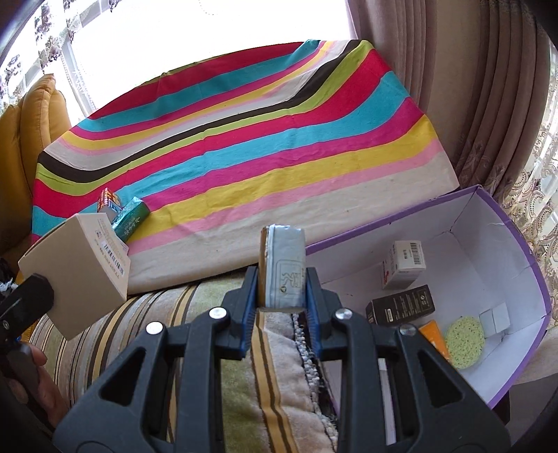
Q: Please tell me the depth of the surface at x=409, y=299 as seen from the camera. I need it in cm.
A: 21.4 cm or so.
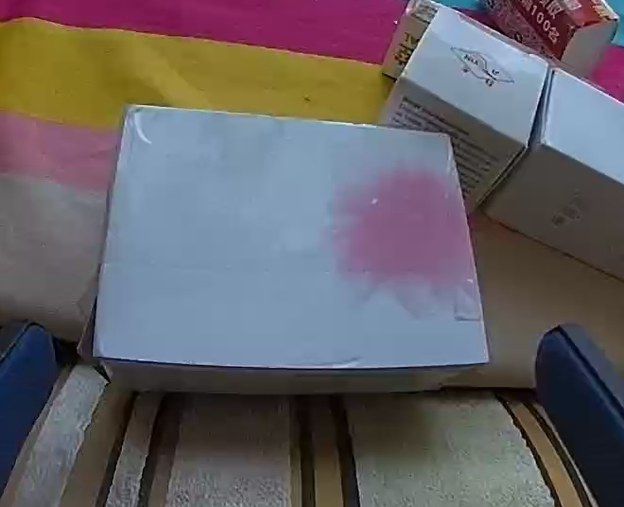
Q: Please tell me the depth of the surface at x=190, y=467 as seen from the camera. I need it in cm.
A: 12.9 cm or so.
